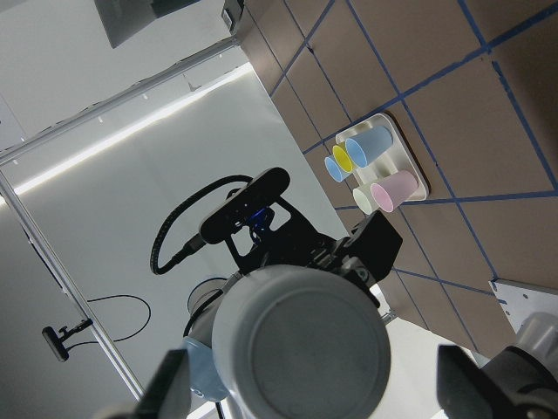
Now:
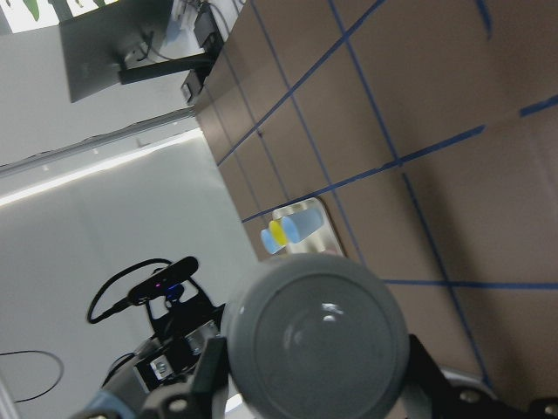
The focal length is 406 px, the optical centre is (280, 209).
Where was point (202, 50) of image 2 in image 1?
out of view
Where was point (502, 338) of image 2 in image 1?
out of view
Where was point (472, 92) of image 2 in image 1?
out of view
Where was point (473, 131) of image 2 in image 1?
out of view
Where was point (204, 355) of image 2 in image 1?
on the gripper
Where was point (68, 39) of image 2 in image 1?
out of view
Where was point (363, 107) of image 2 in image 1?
out of view
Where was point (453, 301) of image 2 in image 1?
out of view
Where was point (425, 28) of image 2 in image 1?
out of view
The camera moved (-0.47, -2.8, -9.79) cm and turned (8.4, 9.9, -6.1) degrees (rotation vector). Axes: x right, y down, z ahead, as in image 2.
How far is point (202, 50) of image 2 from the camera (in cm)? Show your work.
Match in image 1: out of view, so can't triangulate
Depth ≈ 113.5 cm
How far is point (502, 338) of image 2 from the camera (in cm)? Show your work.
Match in image 1: out of view, so can't triangulate
Depth ≈ 61.1 cm
